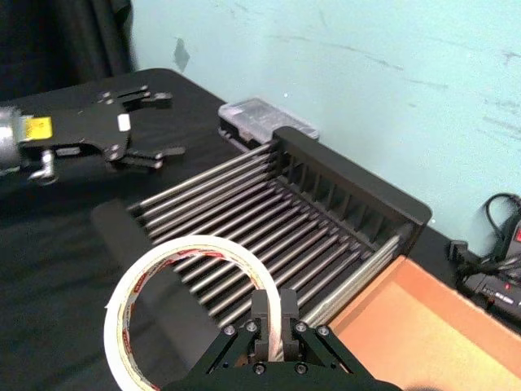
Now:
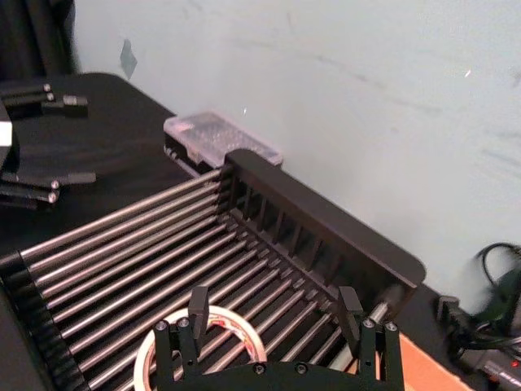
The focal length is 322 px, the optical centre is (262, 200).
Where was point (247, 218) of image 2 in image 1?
[291, 183]
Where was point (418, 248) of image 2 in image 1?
[434, 204]
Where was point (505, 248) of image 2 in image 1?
[504, 198]
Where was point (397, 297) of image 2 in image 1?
[407, 232]
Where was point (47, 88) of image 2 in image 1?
[144, 88]
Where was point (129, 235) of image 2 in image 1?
[204, 195]
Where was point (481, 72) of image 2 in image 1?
[479, 54]
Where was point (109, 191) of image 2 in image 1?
[180, 165]
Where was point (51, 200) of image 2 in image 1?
[157, 167]
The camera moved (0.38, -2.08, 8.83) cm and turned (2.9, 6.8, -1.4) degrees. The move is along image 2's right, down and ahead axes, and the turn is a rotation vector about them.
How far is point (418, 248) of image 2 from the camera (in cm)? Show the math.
In image 1: (434, 204)
Lens distortion: small
With the camera's turn undone = (434, 204) rotated by (-2.9, -6.8, 1.4) degrees = (388, 223)
Shift in x = 388 - 418 = -30 px
Pixels from centre = 388 - 262 = 126 px
Depth = (focal length * move right - pixels from centre * move ahead) / shift = (322 * 0.38 - 126 * 8.83) / (-30) = (122.36 - 1112.58) / (-30) = -990.22 / (-30) = 33.0 cm
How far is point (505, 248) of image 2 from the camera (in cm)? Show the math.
In image 1: (504, 198)
Lens distortion: small
With the camera's turn undone = (504, 198) rotated by (-2.9, -6.8, 1.4) degrees = (449, 219)
Shift in x = 449 - 505 = -56 px
Pixels from centre = 449 - 262 = 187 px
Depth = (focal length * move right - pixels from centre * move ahead) / shift = (322 * 0.38 - 187 * 8.83) / (-56) = (122.36 - 1651.21) / (-56) = -1528.85 / (-56) = 27.3 cm
